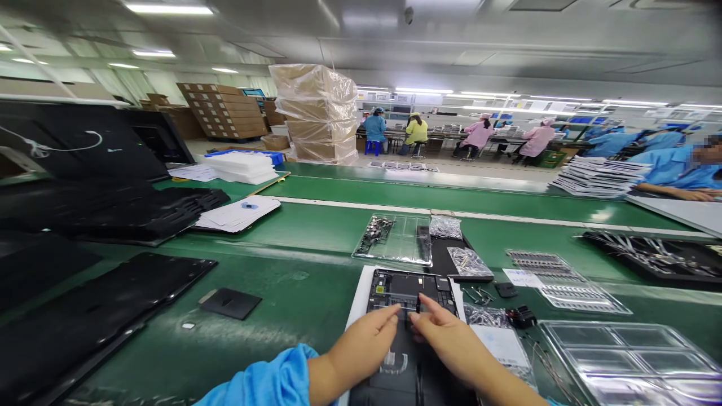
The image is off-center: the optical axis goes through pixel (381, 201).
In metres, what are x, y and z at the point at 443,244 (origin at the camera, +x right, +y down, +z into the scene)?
(0.197, 0.180, 0.554)

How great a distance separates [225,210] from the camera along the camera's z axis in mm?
660

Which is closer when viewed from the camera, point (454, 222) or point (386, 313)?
point (386, 313)

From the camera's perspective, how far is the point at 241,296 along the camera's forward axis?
389mm

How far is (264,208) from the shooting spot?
673 millimetres

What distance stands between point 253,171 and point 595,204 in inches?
83.19

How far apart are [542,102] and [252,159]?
509.8 cm

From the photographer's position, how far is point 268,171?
3.099ft

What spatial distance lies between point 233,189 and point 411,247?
34.40 inches

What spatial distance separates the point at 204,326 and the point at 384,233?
1.551 ft

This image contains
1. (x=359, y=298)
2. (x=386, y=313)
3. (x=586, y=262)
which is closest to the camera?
(x=386, y=313)

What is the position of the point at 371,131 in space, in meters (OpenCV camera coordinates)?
(-0.211, -2.020, 3.824)

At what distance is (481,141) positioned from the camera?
4.005 metres

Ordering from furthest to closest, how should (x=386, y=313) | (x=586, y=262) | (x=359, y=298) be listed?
(x=586, y=262) > (x=359, y=298) > (x=386, y=313)

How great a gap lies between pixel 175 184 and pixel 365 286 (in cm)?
113.4

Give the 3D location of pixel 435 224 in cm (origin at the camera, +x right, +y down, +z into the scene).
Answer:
(20.0, 11.3, 64.6)

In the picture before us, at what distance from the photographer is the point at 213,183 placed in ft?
2.928

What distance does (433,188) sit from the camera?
100.7 centimetres

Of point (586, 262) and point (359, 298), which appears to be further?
point (586, 262)

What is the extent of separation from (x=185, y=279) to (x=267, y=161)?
0.806 metres

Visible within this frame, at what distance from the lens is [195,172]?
0.985m

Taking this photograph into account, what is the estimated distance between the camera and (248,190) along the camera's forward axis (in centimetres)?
83.5
